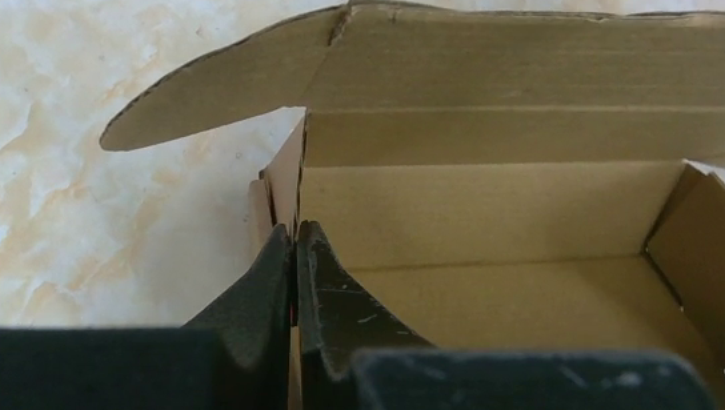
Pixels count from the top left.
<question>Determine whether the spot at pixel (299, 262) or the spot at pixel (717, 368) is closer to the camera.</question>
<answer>The spot at pixel (299, 262) is closest.</answer>
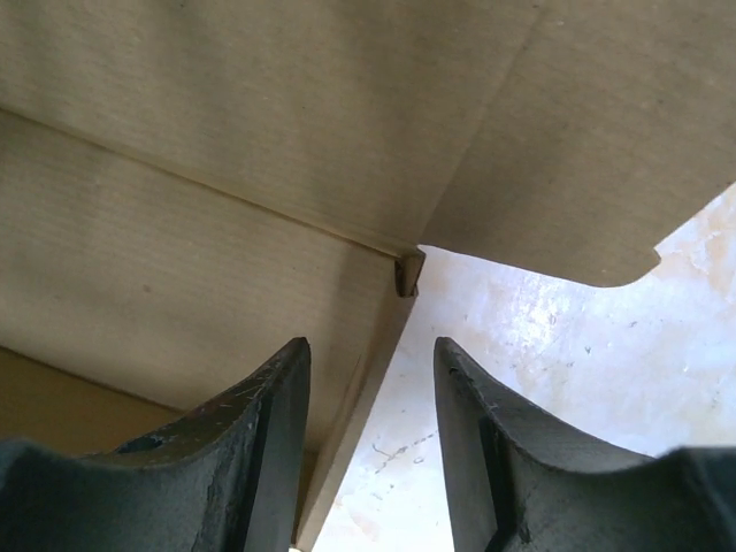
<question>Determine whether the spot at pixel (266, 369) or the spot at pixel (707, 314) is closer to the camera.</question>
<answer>The spot at pixel (266, 369) is closest.</answer>
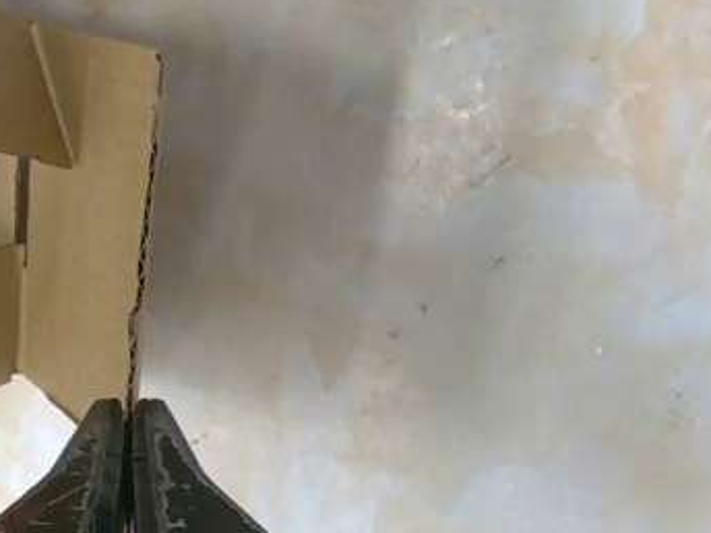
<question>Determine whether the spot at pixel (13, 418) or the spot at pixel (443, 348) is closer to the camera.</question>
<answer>The spot at pixel (443, 348) is closest.</answer>
